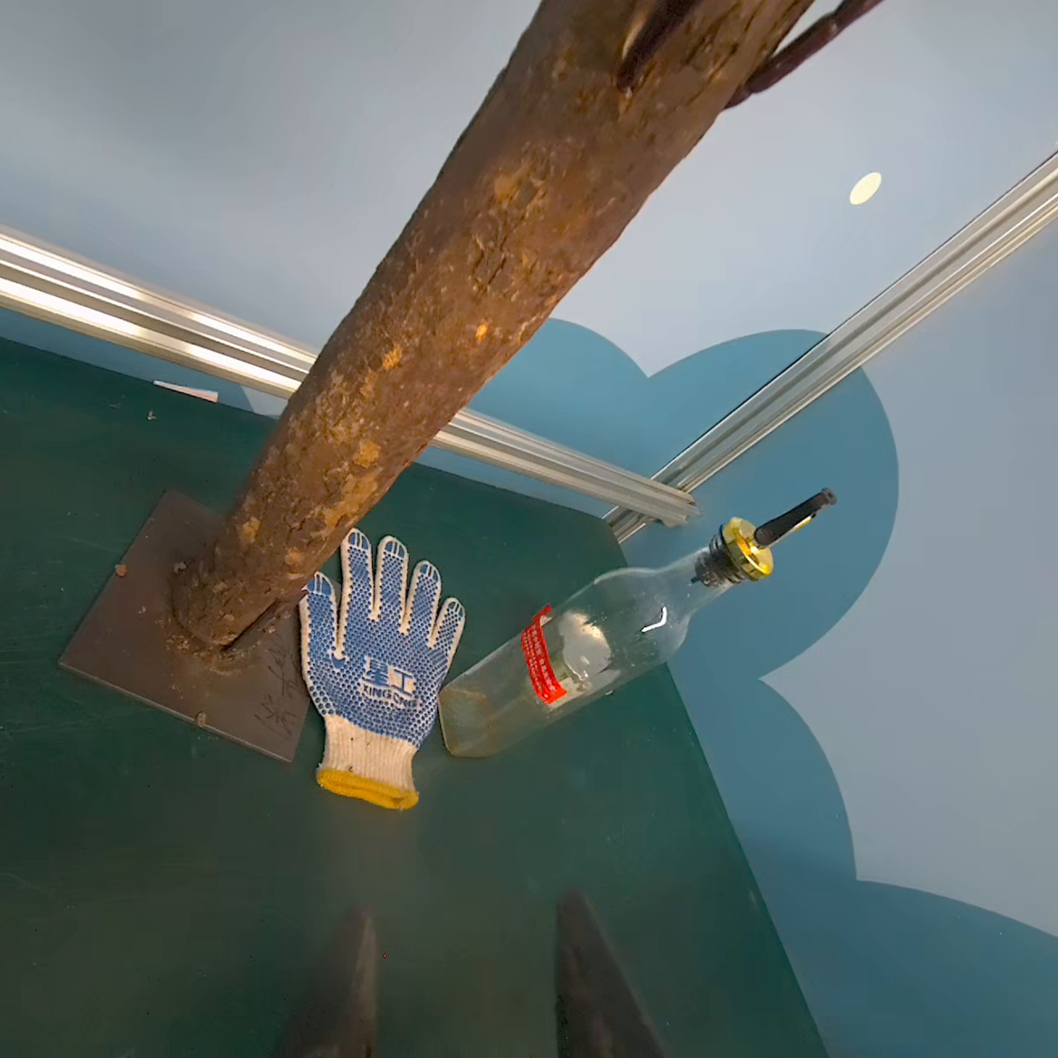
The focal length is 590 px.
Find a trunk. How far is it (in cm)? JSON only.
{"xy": [569, 145], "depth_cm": 15.6}
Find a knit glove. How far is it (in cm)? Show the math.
Location: (381, 641)
Edge pixels: (335, 792), (400, 543)
Size in pixels = sqrt((400 - 335)**2 + (792 - 543)**2) = 257 px
Physical size ~ 20.2 cm
Distance = focal length * physical size / size in pixels = 590 * 20.2 / 257 = 46.4 cm
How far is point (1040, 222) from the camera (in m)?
0.52
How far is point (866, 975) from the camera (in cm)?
56.8
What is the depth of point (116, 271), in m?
0.37
